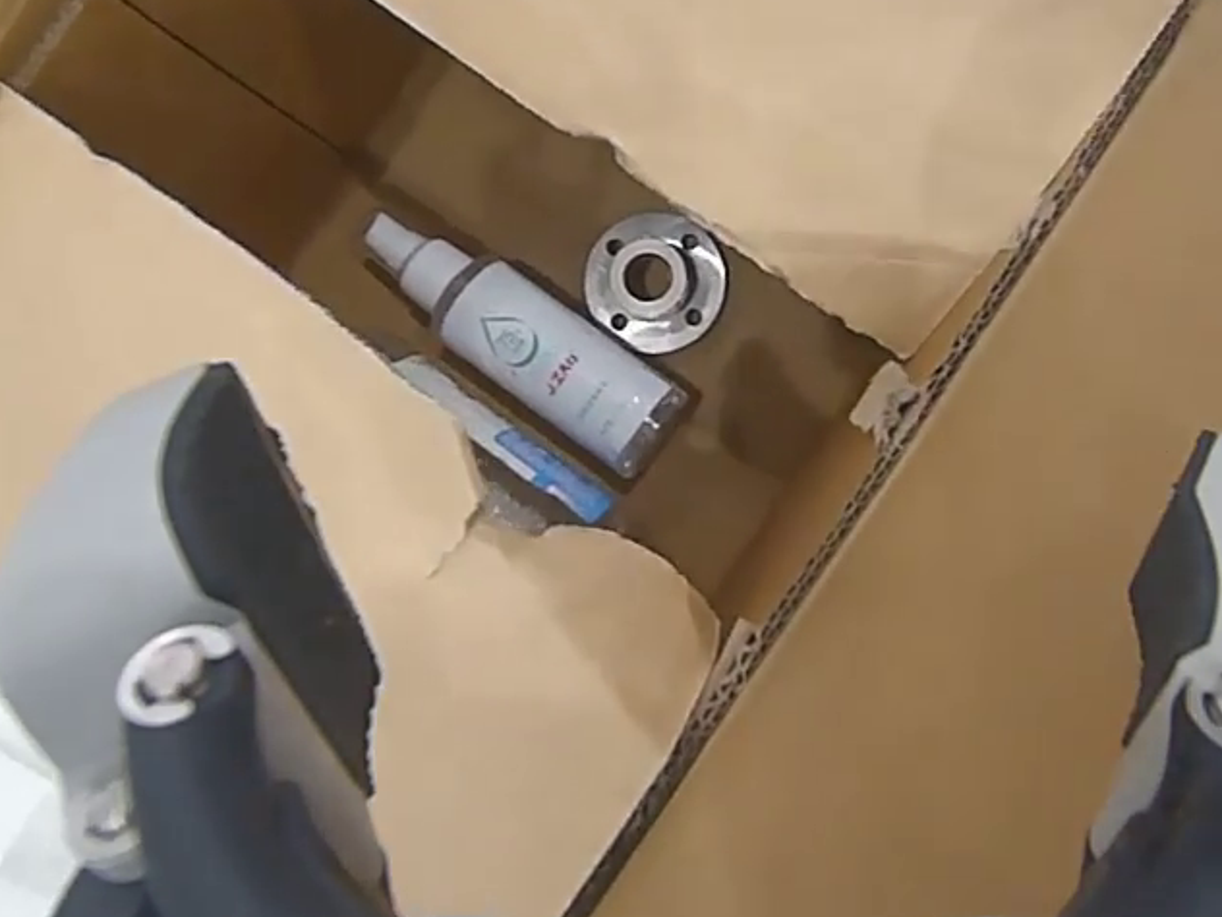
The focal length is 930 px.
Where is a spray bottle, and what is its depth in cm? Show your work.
Position in the image: (532, 353)
Edge pixels: (370, 230), (663, 442)
Size in pixels = √((663 - 370)² + (442 - 230)²) = 362 px
Actual size ≈ 13.4 cm
Depth = focal length · actual size / size in pixels = 930 · 13.4 / 362 = 34.4 cm
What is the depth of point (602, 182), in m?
0.371
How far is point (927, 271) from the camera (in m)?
0.226
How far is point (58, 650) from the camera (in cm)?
7.9
